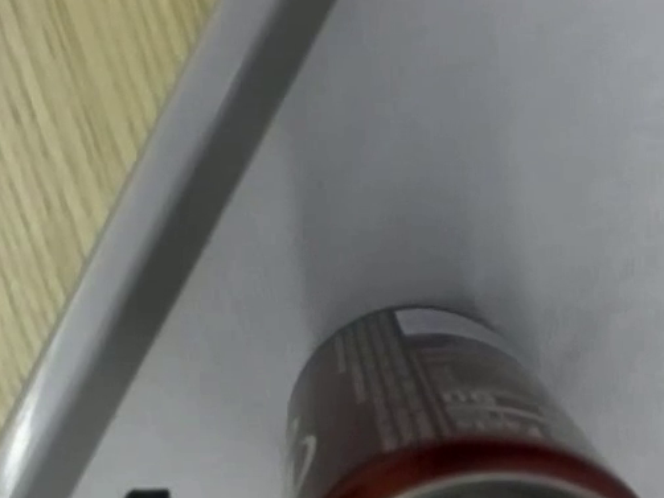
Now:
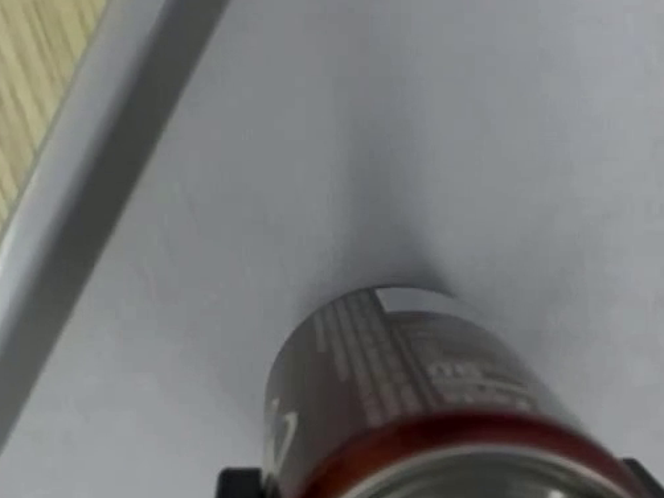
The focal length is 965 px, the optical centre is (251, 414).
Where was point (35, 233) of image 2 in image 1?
[83, 338]
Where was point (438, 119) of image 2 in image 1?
[489, 224]
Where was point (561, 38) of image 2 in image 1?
[614, 146]
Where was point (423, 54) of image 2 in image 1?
[474, 161]
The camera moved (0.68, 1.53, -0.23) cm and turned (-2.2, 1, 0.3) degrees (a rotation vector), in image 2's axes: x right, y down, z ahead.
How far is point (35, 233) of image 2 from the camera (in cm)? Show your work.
Same point in image 1: (83, 338)
Lens distortion: small
Without the rotation = (83, 338) rotated by (2.2, -1, -0.3) degrees = (64, 301)
Parallax in y = 301 - 233 = 68 px
Pixels from centre = 301 - 414 = -113 px
Depth = (focal length × move down - pixels from centre × move ahead) / parallax = (965 × 1.53 - (-113) × (-0.23)) / 68 = (1476.45 - 25.99) / 68 = 1450.46 / 68 = 21.3 cm
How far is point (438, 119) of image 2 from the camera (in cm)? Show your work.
Same point in image 1: (489, 224)
Lens distortion: small
Without the rotation = (489, 224) rotated by (2.2, -1, -0.3) degrees = (472, 185)
Parallax in y = 185 - 119 = 66 px
Pixels from centre = 185 - 414 = -229 px
Depth = (focal length × move down - pixels from centre × move ahead) / parallax = (965 × 1.53 - (-229) × (-0.23)) / 66 = (1476.45 - 52.67) / 66 = 1423.78 / 66 = 21.6 cm
